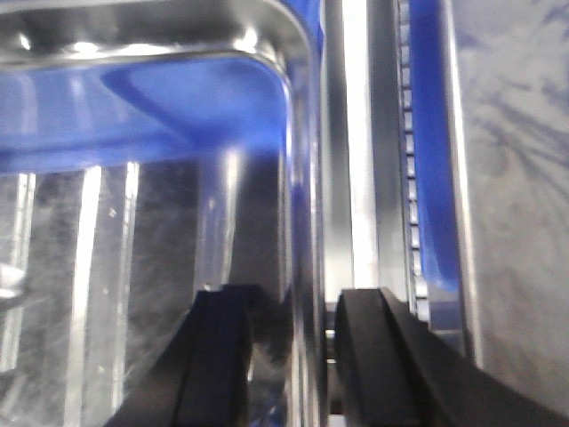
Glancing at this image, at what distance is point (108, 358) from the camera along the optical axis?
0.497 ft

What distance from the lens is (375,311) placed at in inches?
4.05

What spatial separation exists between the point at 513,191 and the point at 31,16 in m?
0.147

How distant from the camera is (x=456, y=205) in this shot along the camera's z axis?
4.81 inches

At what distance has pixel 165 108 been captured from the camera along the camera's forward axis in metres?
0.147

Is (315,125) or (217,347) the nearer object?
(217,347)

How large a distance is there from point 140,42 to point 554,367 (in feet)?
0.460

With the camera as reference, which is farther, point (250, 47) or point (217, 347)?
point (250, 47)

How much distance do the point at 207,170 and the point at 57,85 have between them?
5.4 cm

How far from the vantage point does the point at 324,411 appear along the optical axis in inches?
4.51

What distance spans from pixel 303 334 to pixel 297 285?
0.043 feet

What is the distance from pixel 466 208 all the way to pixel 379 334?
4.8cm

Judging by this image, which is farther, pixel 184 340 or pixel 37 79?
pixel 37 79

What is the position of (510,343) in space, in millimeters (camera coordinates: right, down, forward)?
(56, 36, 110)

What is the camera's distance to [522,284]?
0.375 feet

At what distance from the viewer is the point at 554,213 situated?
0.397 ft

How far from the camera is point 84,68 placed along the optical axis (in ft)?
0.453

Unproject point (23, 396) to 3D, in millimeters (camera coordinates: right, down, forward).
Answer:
(-89, 68, 152)

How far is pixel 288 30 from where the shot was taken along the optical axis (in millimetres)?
122

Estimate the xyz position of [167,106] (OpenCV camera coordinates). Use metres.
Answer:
(-0.039, -0.031, 0.146)

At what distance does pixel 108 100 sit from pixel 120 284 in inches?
2.47
